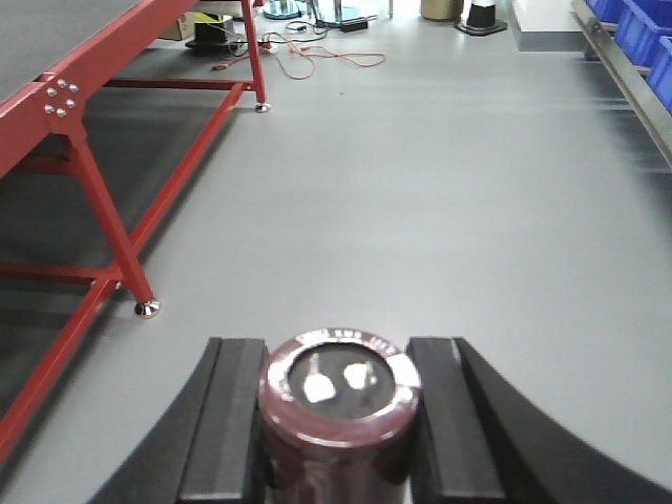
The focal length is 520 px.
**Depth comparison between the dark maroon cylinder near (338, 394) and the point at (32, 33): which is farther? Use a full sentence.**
Of the dark maroon cylinder near (338, 394) and the point at (32, 33), the more remote from the camera is the point at (32, 33).

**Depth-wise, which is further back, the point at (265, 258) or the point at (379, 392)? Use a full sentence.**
Looking at the point at (265, 258) and the point at (379, 392), the one further back is the point at (265, 258).

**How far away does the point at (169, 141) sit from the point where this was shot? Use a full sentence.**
The distance between the lens and the point at (169, 141) is 233 cm.

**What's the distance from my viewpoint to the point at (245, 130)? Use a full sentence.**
Along the camera's viewing axis, the point at (245, 130) is 242 cm out.

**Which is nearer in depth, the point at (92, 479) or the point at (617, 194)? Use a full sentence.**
Of the point at (92, 479) and the point at (617, 194), the one in front from the camera's view is the point at (92, 479).

